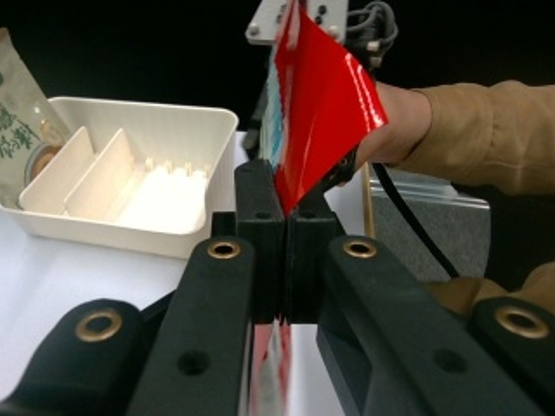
The spot at pixel (346, 373) lies at roughly 7.6 centimetres from the camera.
Seen from the camera, the spot at pixel (118, 325) lies at a depth of 5.9 centimetres.
Comparing the spot at pixel (425, 65) and the spot at pixel (509, 224), the more distant object is the spot at pixel (425, 65).
From where the picture was taken, the spot at pixel (477, 44) is about 82.9 centimetres away.
Looking through the camera, the spot at pixel (489, 122) is about 32.0 centimetres away.
From where the picture was taken, the spot at pixel (125, 359) is about 5.4 centimetres away.
As the crow flies, the spot at pixel (125, 359) to the spot at pixel (489, 122) is 34.2 centimetres.
